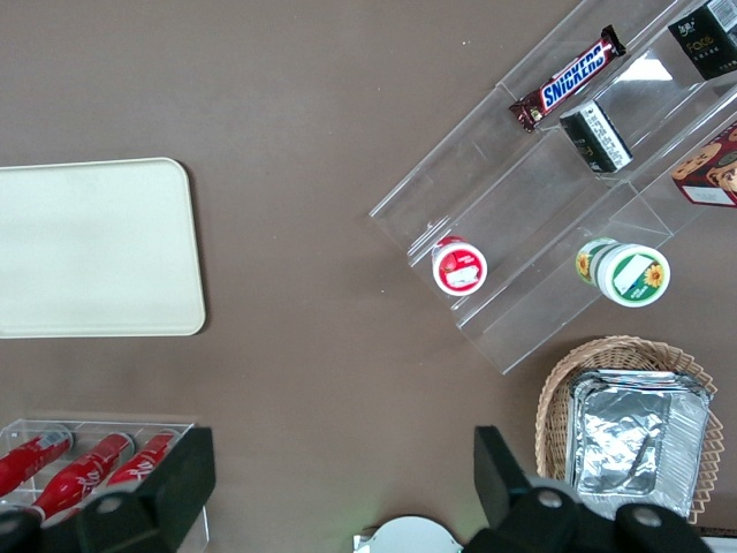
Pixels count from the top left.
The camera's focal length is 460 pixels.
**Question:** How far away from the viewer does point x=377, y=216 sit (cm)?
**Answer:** 60.8 cm

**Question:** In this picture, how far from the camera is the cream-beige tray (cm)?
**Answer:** 65.4 cm

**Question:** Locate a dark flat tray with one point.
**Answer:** I don't see the dark flat tray anywhere in the frame.

